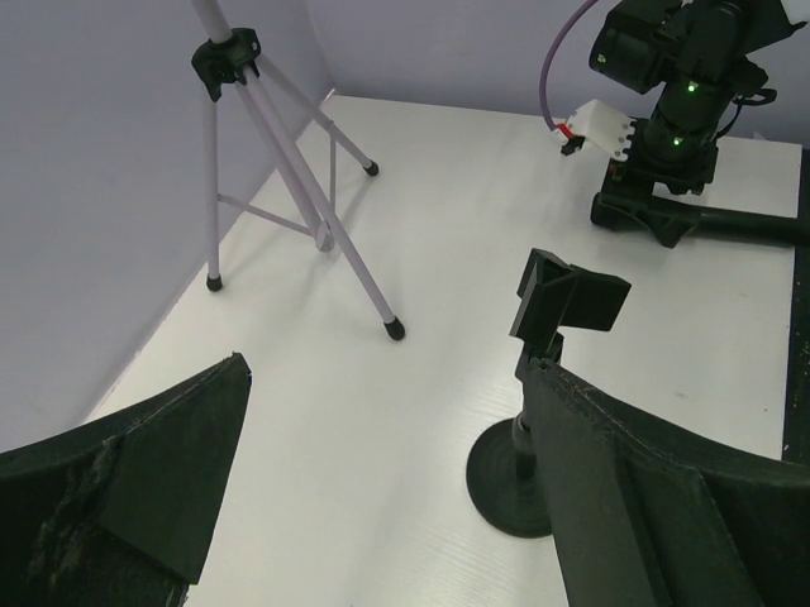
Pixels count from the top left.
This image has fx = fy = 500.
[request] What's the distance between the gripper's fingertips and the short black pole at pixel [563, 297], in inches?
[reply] 3.6 in.
